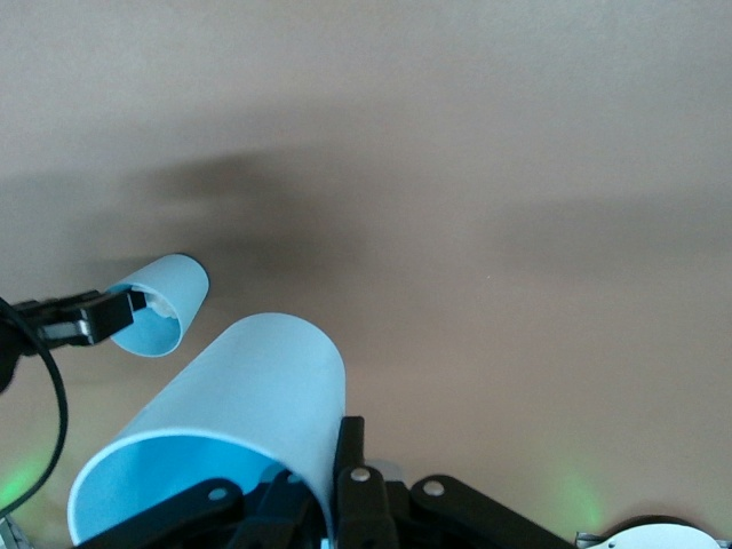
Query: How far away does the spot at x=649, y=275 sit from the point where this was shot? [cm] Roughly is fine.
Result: About 40 cm from the camera.
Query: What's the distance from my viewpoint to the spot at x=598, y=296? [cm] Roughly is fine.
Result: 41 cm or so.
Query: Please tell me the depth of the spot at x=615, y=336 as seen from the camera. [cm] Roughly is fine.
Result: Roughly 43 cm.
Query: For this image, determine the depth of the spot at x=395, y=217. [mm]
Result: The spot at x=395, y=217 sits about 400 mm away.
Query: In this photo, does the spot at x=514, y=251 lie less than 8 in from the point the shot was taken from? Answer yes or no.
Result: no
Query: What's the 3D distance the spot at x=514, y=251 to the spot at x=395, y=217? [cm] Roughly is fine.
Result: Best guess: 11 cm.
